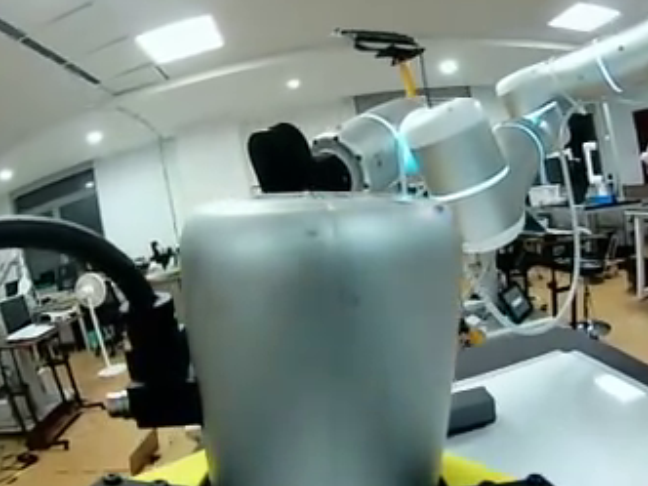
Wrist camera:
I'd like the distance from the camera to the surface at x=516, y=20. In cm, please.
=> 329.0 cm.
